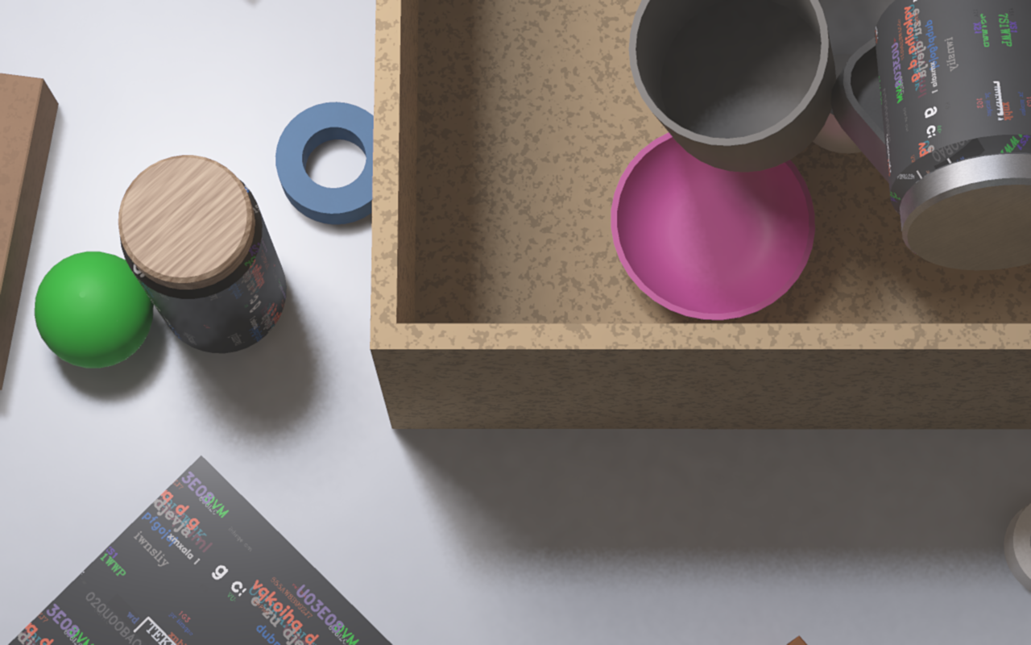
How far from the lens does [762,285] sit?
1.015 meters

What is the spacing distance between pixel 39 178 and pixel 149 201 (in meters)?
0.152

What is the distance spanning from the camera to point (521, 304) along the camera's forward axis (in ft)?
3.360

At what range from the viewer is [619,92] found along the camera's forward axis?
1.052 meters

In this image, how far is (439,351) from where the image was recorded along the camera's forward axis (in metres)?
0.852

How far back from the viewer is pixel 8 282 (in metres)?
1.001

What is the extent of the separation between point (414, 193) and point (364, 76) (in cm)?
7.8

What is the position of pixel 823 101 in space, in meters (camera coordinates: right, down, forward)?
(0.138, -0.099, 0.919)

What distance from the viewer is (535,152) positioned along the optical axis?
1.044 m

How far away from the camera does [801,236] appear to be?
101.3 centimetres

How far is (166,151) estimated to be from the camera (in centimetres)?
104.6

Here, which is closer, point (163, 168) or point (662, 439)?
point (163, 168)

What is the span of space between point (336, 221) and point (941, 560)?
34.2 cm

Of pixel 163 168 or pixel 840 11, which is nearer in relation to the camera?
pixel 163 168

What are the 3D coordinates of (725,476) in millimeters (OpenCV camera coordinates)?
(103, 75, 1007)

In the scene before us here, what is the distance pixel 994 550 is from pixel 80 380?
0.455 m
